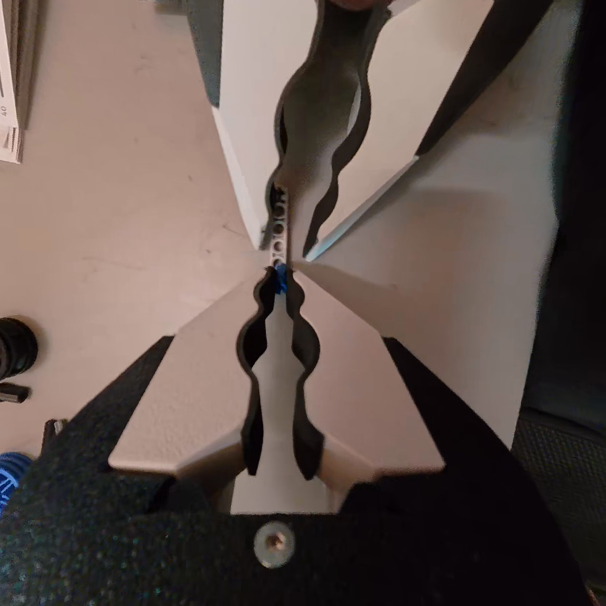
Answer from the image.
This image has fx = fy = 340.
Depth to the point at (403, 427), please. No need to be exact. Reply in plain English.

The camera is separated from the point at (403, 427) by 0.07 m.

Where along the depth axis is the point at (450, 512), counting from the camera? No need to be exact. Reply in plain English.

Along the camera's viewing axis, the point at (450, 512) is 0.06 m out.

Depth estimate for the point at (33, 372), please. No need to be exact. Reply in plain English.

The range from the camera to the point at (33, 372) is 0.17 m.

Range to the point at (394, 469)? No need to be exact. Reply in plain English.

The depth at the point at (394, 469) is 0.06 m.

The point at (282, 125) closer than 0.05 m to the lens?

No

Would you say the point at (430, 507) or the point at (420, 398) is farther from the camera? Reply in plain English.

For the point at (430, 507) versus the point at (420, 398), the deeper object is the point at (420, 398).

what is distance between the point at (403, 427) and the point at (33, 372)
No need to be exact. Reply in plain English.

Measured in 3D, the distance from the point at (403, 427) to the point at (33, 372) is 0.19 m.

